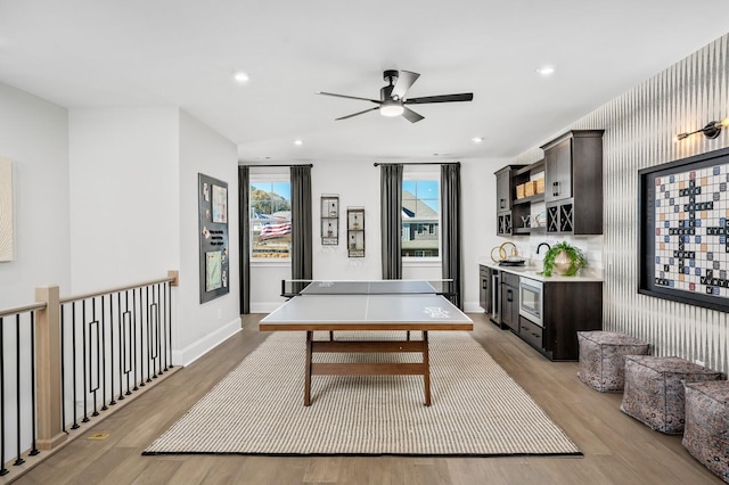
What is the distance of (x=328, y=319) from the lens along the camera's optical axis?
2.87 m

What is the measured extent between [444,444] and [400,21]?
8.76ft

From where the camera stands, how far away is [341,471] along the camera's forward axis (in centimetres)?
230

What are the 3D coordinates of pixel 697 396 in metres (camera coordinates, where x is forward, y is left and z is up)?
(2.35, -1.91, -0.89)

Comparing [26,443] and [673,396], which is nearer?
[673,396]

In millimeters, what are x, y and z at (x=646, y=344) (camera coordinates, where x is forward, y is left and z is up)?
(3438, -2371, -857)

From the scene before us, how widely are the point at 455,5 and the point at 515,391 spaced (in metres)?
2.95

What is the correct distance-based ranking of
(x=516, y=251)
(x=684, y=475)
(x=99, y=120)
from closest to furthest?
(x=684, y=475) → (x=99, y=120) → (x=516, y=251)

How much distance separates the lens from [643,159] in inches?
144

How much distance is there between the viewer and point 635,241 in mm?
3748

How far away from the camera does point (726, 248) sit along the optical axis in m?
2.75

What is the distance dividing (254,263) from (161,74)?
14.0 feet

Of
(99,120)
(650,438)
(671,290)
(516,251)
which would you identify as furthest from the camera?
(516,251)

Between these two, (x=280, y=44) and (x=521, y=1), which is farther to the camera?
(x=280, y=44)

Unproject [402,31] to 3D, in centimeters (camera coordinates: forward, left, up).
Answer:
(267, -25, 138)

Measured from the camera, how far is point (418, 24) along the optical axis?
259 centimetres

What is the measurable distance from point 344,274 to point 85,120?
4295mm

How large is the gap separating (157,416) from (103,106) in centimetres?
312

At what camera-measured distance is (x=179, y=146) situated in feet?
13.8

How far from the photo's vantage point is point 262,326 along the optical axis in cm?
279

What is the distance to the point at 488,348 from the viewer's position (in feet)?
15.9

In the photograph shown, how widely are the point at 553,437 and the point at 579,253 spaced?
268cm

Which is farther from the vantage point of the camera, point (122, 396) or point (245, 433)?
point (122, 396)
